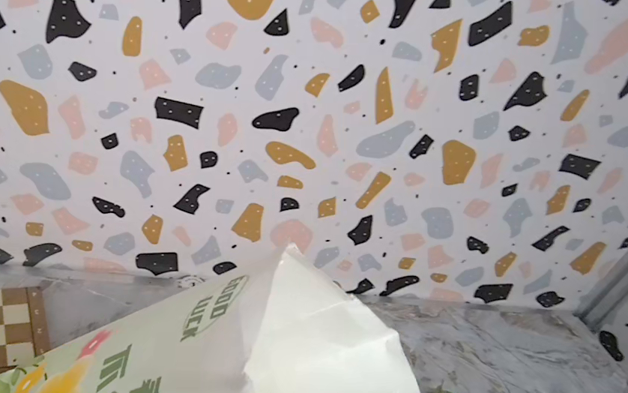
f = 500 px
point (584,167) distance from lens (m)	0.752
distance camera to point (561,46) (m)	0.648
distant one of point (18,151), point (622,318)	point (622,318)
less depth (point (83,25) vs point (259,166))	point (83,25)
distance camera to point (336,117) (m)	0.605
